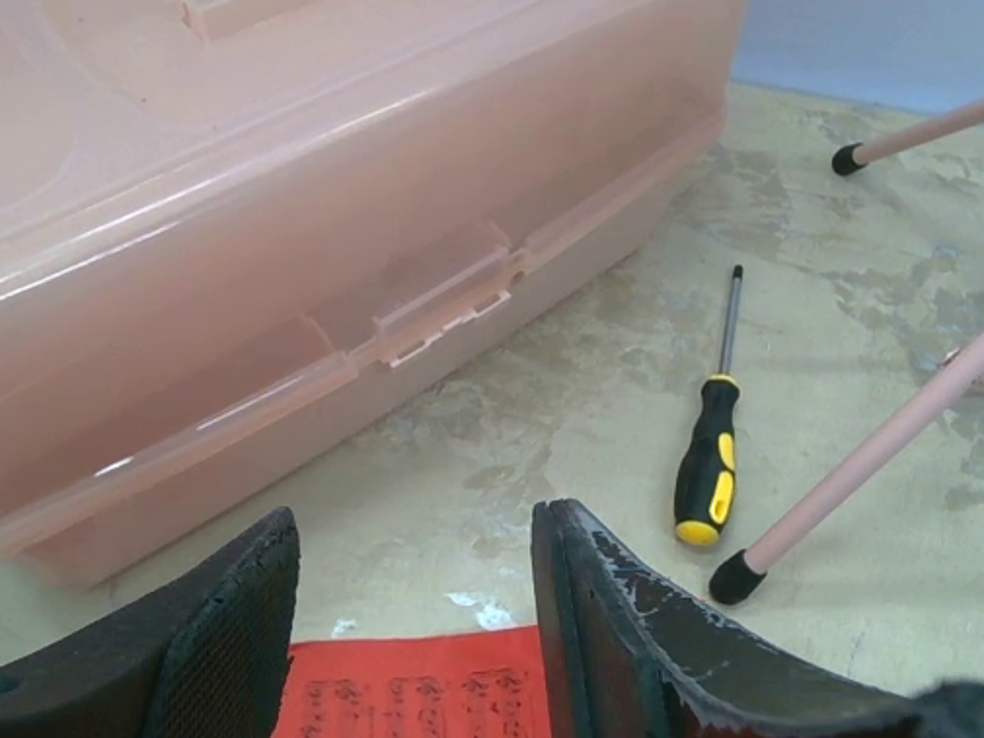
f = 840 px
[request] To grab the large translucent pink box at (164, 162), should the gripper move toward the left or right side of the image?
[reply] left
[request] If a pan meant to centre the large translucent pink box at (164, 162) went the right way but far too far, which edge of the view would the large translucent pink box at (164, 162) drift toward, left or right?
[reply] right
